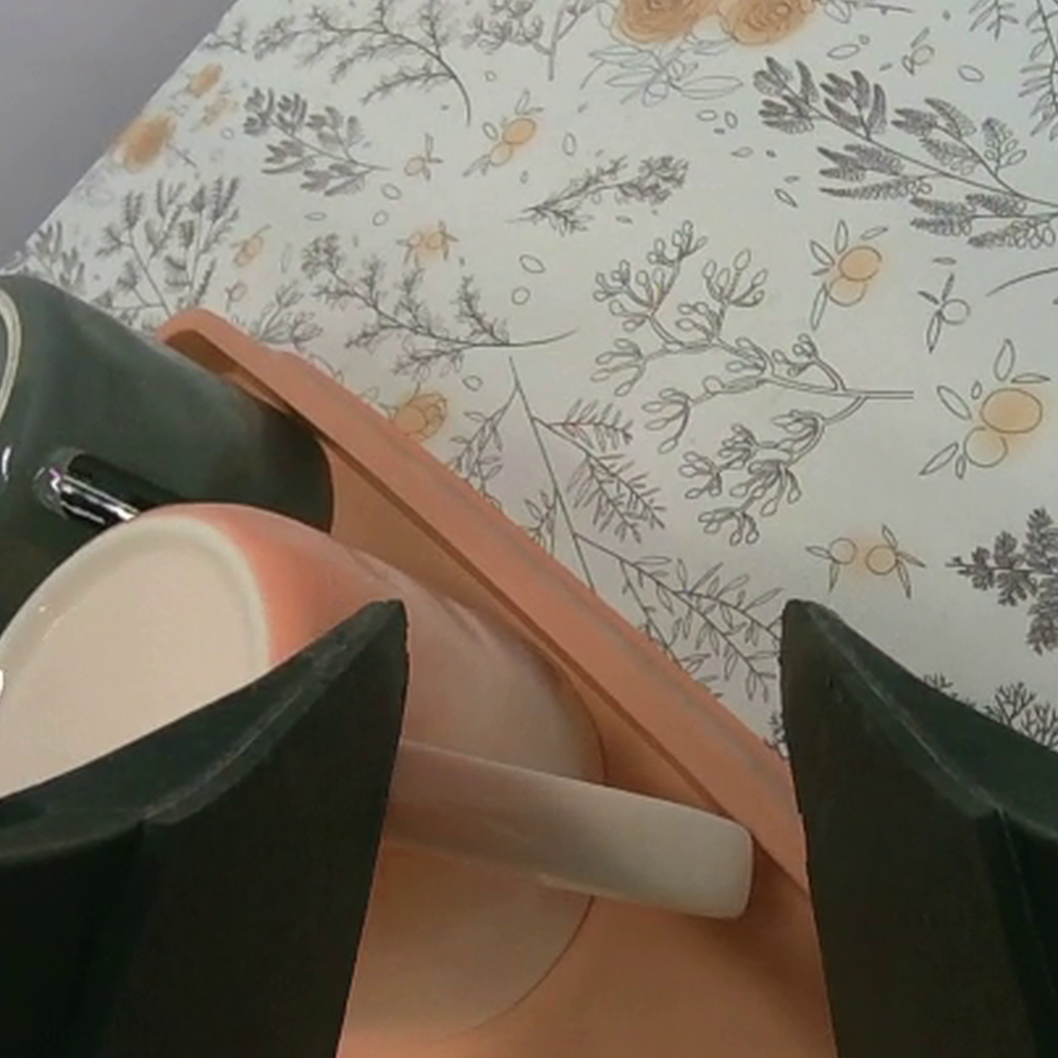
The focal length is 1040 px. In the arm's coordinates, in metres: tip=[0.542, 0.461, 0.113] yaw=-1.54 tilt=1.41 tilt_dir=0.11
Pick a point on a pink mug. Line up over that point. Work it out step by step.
Pink mug: at (187, 599)
Where the gripper would land: (718, 725)
Error right in the image ~ -0.061 m
Error up in the image ~ 0.008 m
Image right, in the arm's axes = (cos(yaw), sin(yaw)) = (cos(-1.54), sin(-1.54)) = (0.031, -1.000)
Image up, in the arm's axes = (-sin(yaw), cos(yaw)) = (1.000, 0.031)
Move = error right * image right + error up * image up = -0.061 * (0.031, -1.000) + 0.008 * (1.000, 0.031) = (0.006, 0.061) m
Goal = tip + move = (0.542, 0.461) + (0.006, 0.061) = (0.548, 0.522) m
Distance to move = sqrt(0.006**2 + 0.061**2) = 0.061 m
Lined up to begin with (within 0.02 m)? 0.061 >= 0.02, so no
